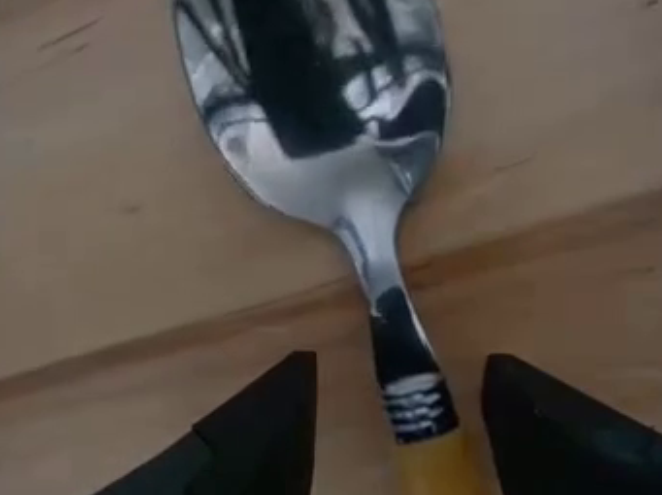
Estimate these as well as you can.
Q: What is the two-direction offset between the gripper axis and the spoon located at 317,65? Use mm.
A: Left 15 millimeters, up 53 millimeters.
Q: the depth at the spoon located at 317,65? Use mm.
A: 98 millimeters.
